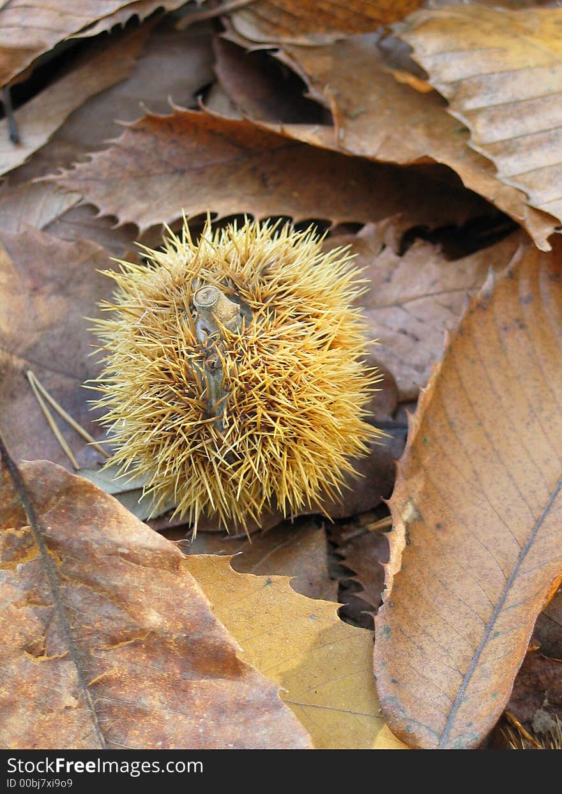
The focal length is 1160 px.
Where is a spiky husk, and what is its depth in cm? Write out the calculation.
Location: (258, 368)
Endpoints: (228, 525), (247, 222)
Span in pixels = √((247 − 228)² + (525 − 222)²) = 304 px
Real span ≈ 6.0 cm
Distance = focal length × real span / span in pixels = 1160 × 6.0 / 304 = 22.9 cm
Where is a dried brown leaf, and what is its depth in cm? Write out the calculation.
Location: (246, 175)
Endpoints: (59, 175), (478, 201)
Span in pixels = √((478 − 59)² + (201 − 175)²) = 420 px
Real span ≈ 10.1 cm
Distance = focal length × real span / span in pixels = 1160 × 10.1 / 420 = 27.9 cm
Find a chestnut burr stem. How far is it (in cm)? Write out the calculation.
Location: (215, 310)
Endpoints: (195, 292), (237, 329)
Span in pixels = √((237 − 195)² + (329 − 292)²) = 56 px
Real span ≈ 1.1 cm
Distance = focal length × real span / span in pixels = 1160 × 1.1 / 56 = 22.8 cm
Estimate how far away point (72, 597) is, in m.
0.207
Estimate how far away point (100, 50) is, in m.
0.297
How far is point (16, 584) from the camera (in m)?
0.208
